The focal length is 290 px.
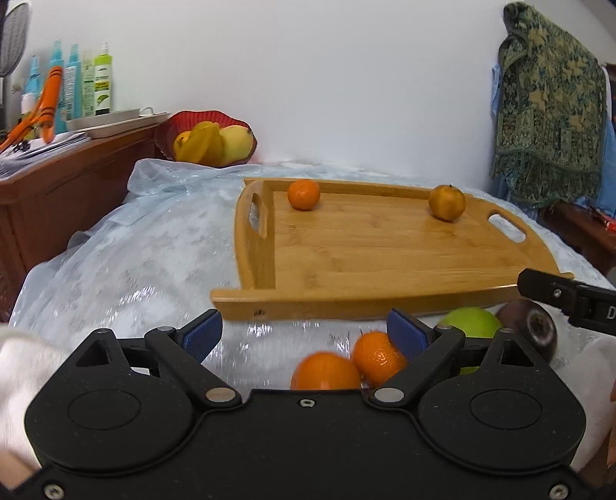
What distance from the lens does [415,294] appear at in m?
0.195

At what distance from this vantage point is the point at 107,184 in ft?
1.238

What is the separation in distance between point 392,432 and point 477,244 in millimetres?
332

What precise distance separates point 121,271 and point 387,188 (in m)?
0.369

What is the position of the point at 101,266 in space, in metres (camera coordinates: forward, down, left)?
(0.241, 0.025, 0.212)

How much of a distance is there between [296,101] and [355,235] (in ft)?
1.646

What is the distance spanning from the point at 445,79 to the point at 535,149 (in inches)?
12.57

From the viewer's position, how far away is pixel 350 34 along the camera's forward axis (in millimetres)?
577

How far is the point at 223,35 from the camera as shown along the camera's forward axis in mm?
558

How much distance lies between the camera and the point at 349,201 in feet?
1.286

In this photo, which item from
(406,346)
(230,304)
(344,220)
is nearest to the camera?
(406,346)

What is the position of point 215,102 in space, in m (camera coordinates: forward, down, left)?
(0.642, -0.355, 0.233)

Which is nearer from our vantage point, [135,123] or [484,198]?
[135,123]

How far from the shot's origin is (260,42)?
0.577 metres

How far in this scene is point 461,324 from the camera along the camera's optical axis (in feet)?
0.487

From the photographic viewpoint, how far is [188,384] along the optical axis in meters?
0.062

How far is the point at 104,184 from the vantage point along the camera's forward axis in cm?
36.7

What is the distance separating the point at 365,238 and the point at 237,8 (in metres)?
0.663

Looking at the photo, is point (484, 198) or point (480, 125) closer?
point (484, 198)

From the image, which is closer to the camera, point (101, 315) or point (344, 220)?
point (101, 315)

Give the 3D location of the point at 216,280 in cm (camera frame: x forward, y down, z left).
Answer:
(23.3, 3.2, 7.5)

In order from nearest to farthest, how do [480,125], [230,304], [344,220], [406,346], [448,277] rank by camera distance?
[406,346] < [230,304] < [448,277] < [344,220] < [480,125]

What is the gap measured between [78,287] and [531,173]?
0.963 m
